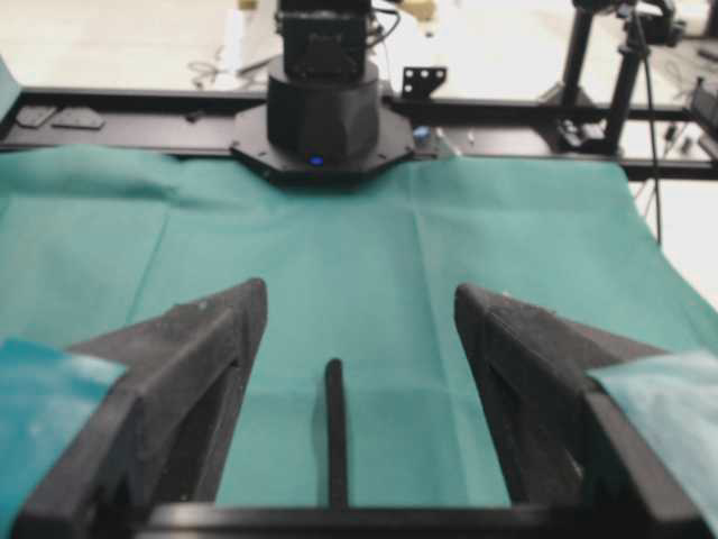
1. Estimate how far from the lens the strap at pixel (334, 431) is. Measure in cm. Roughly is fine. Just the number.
44
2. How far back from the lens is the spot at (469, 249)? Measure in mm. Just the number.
634
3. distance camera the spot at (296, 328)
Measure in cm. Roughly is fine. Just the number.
53
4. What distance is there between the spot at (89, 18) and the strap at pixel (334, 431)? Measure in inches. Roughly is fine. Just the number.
125
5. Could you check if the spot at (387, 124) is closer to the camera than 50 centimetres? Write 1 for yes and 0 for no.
0
